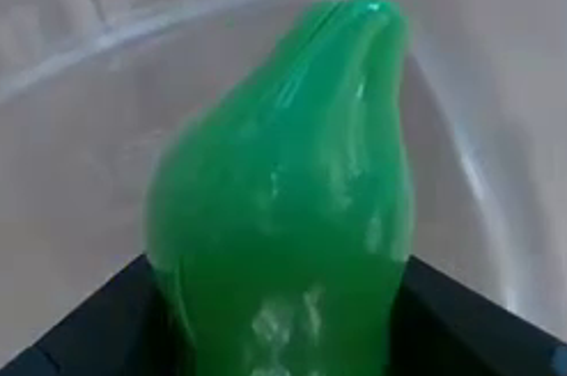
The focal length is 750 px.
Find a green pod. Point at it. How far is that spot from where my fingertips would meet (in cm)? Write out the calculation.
Where the fingertips would meet: at (281, 285), depth ≈ 10.9 cm
Green pod: at (283, 292), depth ≈ 8.4 cm
Forward = object depth − fingertip depth = 8.4 − 10.9 = -2.5 cm
Right of the fingertips ≈ -0.2 cm
Down from the fingertips ≈ -0.3 cm
Distance = √(forward² + right² + down²) = √((-2.5)² + (-0.2)² + (-0.3)²) = 2.5 cm
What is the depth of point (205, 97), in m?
0.126
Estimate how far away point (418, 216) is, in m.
0.133
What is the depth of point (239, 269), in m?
0.085
